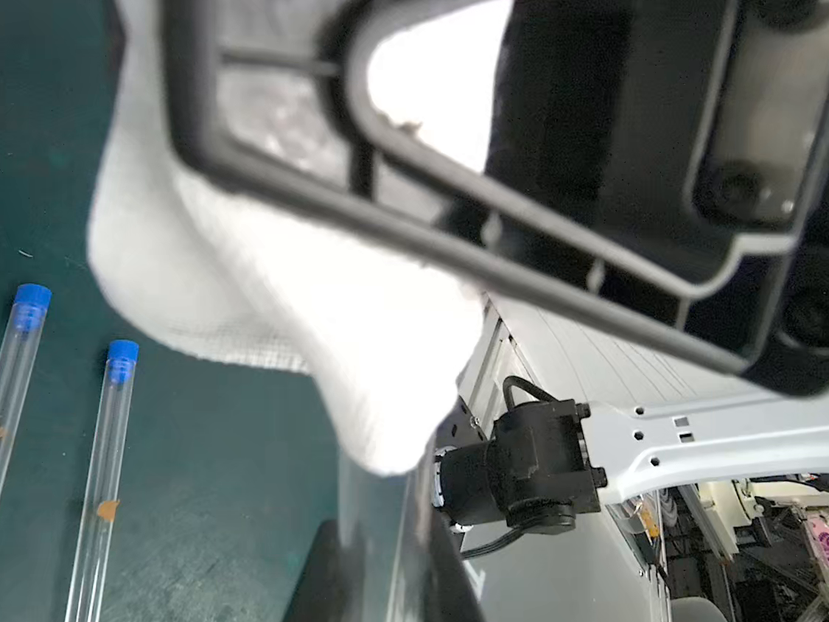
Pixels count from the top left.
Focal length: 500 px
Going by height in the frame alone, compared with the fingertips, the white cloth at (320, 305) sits higher.
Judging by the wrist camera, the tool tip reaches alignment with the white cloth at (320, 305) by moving up.
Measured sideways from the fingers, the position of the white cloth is 0.6 cm to the left.
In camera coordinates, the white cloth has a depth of 5.3 cm.
